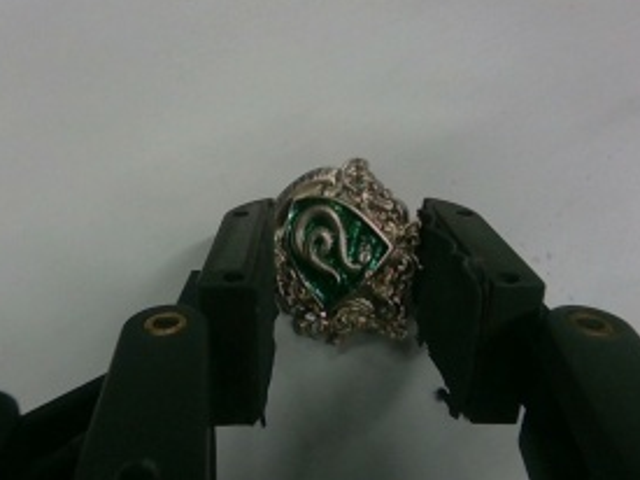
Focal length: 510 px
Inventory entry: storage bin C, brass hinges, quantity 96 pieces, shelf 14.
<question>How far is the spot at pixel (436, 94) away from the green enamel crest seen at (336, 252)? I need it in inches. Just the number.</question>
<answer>2.6</answer>
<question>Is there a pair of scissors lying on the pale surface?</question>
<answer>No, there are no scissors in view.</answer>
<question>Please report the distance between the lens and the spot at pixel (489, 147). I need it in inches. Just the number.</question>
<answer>5.2</answer>
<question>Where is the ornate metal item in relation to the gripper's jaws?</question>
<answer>It is between the two dark jaws of the gripper.</answer>
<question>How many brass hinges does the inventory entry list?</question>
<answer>96 pieces</answer>
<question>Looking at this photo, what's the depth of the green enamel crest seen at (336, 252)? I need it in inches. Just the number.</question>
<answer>3.8</answer>
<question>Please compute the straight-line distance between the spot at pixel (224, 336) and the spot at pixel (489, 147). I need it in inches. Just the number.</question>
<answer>3.5</answer>
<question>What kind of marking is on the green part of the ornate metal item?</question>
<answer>A raised, curling snake-like shape</answer>
